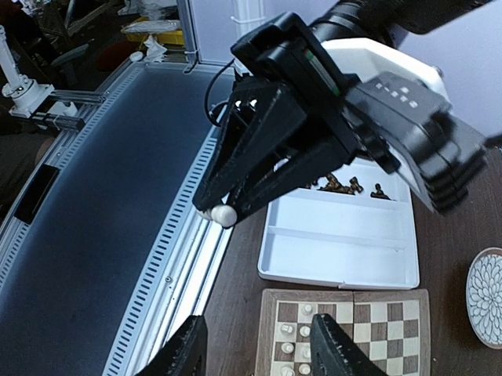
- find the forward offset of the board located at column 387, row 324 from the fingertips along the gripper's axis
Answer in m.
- I'd say 0.167m.
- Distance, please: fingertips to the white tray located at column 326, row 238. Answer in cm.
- 37.8cm away.
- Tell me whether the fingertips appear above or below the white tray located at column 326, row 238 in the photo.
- In the photo, the fingertips are below the white tray located at column 326, row 238.
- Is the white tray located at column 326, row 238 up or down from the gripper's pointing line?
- It's down.
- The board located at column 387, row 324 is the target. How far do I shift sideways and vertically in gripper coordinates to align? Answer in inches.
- It's 8.1in to the right and 9.9in down in the gripper's frame.
